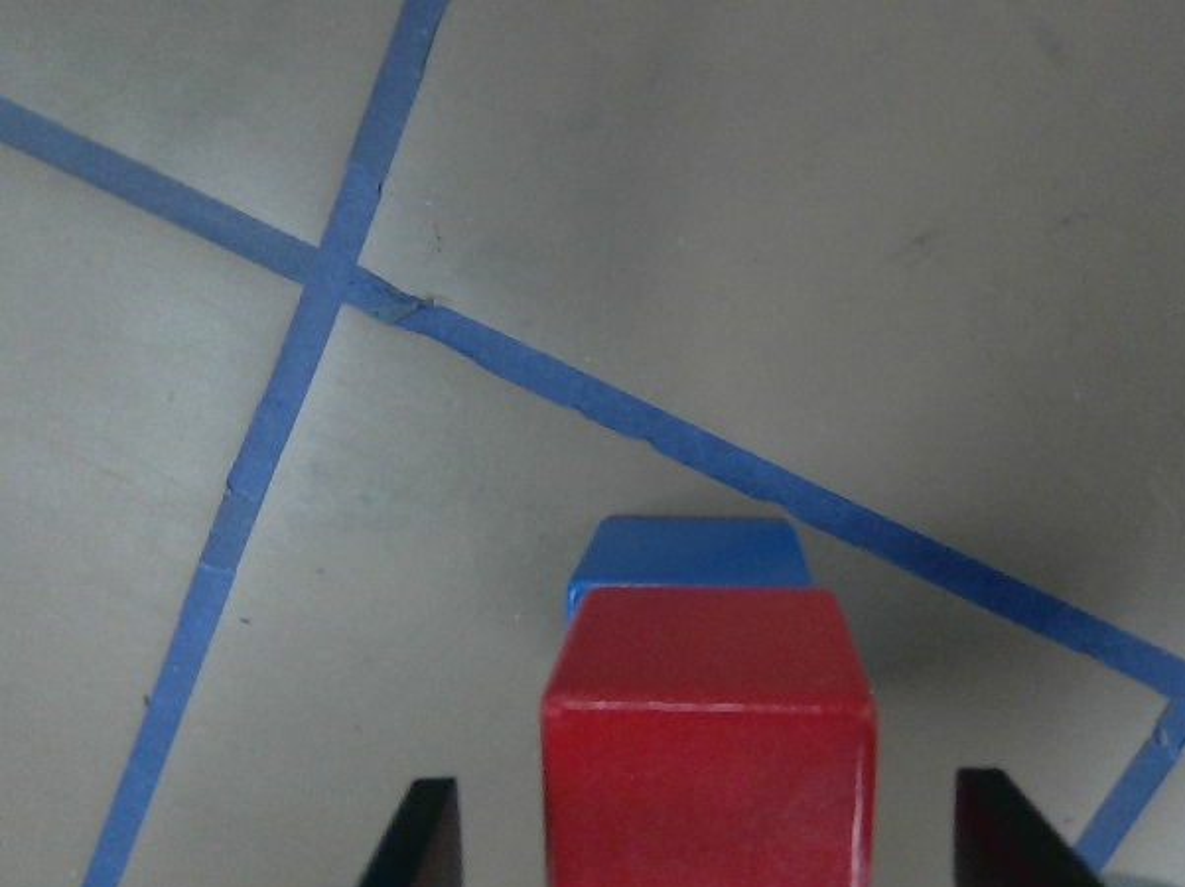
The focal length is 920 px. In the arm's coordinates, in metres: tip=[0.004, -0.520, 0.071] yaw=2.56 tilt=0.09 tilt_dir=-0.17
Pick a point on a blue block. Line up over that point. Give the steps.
Blue block: pixel (637, 550)
Where the gripper would land: (702, 803)
Gap right in the image ≈ -0.014 m
Gap up in the image ≈ 0.035 m
Image right, in the arm's axes = (cos(yaw), sin(yaw)) = (cos(2.56), sin(2.56)) = (-0.836, 0.549)
Image up, in the arm's axes = (-sin(yaw), cos(yaw)) = (-0.549, -0.836)
Move = gap right * image right + gap up * image up = -0.014 * (-0.836, 0.549) + 0.035 * (-0.549, -0.836) = (-0.008, -0.037) m
Target = tip + move = (0.004, -0.520) + (-0.008, -0.037) = (-0.004, -0.557) m
Length of the move = sqrt((-0.008)^2 + (-0.037)^2) = 0.038 m
Lined up before moving (within 0.02 m)? 0.038 >= 0.02, so no
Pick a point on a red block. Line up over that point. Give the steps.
Red block: pixel (712, 720)
Where the gripper would land: (702, 803)
Gap right in the image ≈ 0.002 m
Gap up in the image ≈ 0.026 m
Image right, in the arm's axes = (cos(yaw), sin(yaw)) = (cos(2.56), sin(2.56)) = (-0.836, 0.549)
Image up, in the arm's axes = (-sin(yaw), cos(yaw)) = (-0.549, -0.836)
Move = gap right * image right + gap up * image up = 0.002 * (-0.836, 0.549) + 0.026 * (-0.549, -0.836) = (-0.016, -0.021) m
Target = tip + move = (0.004, -0.520) + (-0.016, -0.021) = (-0.012, -0.541) m
Length of the move = sqrt((-0.016)^2 + (-0.021)^2) = 0.026 m
Lined up before moving (within 0.02 m)? 0.026 >= 0.02, so no
